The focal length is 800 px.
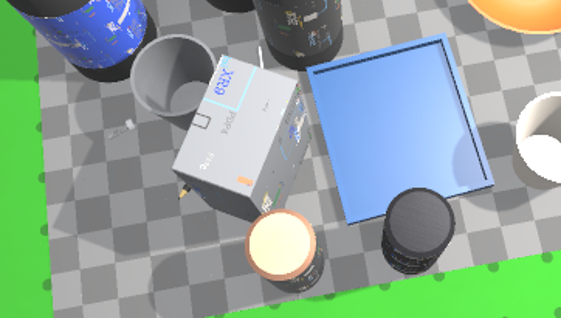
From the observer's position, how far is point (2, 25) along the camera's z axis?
814 mm

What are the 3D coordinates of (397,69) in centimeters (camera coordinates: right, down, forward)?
(11.3, -8.6, 75.6)

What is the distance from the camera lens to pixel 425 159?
0.733 m

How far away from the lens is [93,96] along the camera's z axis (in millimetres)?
785

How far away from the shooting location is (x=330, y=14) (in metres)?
0.671

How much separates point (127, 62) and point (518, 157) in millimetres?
367

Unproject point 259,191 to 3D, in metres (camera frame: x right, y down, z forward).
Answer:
(-0.015, 0.024, 0.605)

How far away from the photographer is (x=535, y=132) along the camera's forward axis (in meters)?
0.720

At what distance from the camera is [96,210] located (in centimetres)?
75.8

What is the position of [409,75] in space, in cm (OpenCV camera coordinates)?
(12.4, -8.0, 75.4)

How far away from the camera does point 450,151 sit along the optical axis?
732mm

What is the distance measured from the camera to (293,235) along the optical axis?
598 millimetres

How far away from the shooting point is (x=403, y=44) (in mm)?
751
